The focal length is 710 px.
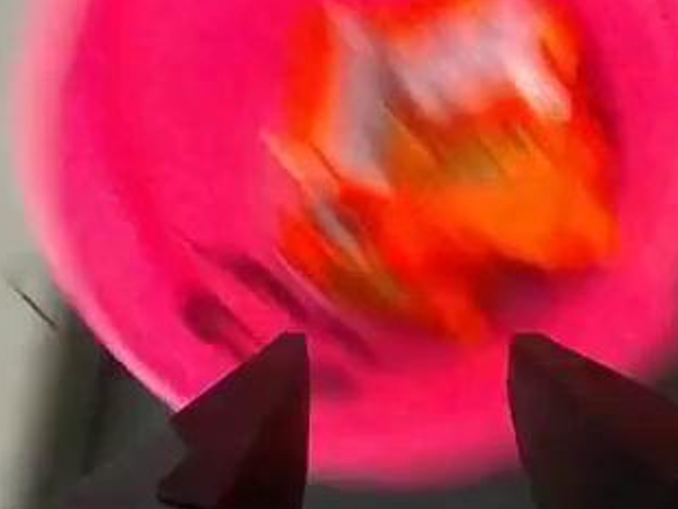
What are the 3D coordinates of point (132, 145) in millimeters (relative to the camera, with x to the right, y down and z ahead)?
(-55, -29, 190)

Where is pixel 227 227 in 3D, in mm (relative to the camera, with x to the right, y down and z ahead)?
(-33, -8, 214)

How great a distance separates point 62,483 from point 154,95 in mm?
170

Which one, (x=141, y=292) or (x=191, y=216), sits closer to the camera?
(x=141, y=292)

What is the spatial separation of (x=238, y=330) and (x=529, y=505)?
0.430 feet

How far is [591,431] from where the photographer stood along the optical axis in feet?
0.25

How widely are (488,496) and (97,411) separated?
156mm

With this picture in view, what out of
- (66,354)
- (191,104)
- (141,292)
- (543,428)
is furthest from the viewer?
(66,354)

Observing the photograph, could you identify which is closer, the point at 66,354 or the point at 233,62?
the point at 233,62

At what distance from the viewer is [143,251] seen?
18.6 centimetres

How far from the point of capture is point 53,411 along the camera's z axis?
10.96 inches

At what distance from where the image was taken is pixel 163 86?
0.20 m

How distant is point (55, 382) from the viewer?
0.916 feet

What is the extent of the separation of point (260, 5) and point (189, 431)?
0.15 meters

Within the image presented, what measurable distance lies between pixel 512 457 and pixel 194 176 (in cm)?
14.9

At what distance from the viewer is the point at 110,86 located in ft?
0.59

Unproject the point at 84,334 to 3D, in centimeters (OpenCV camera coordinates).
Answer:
(-10.0, 3.2, 28.1)

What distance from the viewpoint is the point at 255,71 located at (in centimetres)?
20.9

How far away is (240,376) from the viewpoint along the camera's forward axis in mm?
88

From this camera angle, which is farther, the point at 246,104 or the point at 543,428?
the point at 246,104

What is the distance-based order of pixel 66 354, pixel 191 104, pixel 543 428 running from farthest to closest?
1. pixel 66 354
2. pixel 191 104
3. pixel 543 428

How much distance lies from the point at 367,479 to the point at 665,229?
6.21 inches

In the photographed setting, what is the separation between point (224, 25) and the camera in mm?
198
